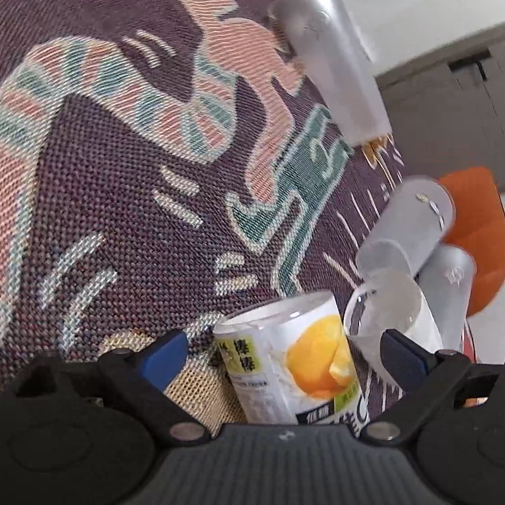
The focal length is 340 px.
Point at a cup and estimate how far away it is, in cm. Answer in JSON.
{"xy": [298, 359], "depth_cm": 13.2}
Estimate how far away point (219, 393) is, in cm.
16.0
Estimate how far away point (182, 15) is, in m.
0.20
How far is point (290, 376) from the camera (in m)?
0.13
